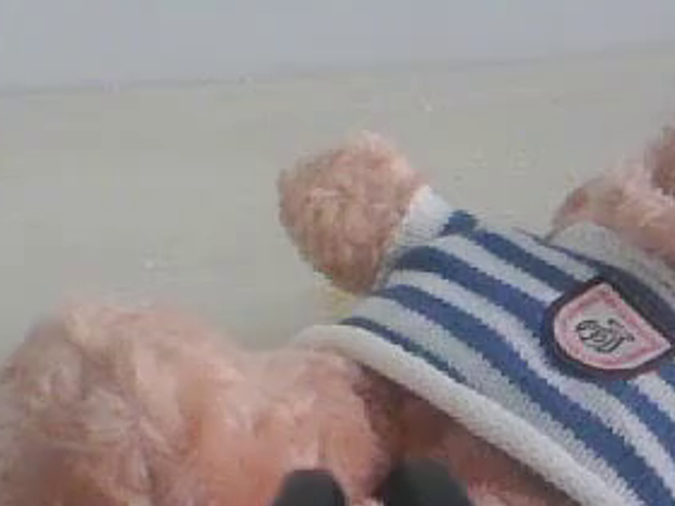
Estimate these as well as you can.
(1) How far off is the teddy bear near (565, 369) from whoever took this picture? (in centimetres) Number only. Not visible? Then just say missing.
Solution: 29.4
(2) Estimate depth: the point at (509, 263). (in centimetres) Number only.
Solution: 32.9
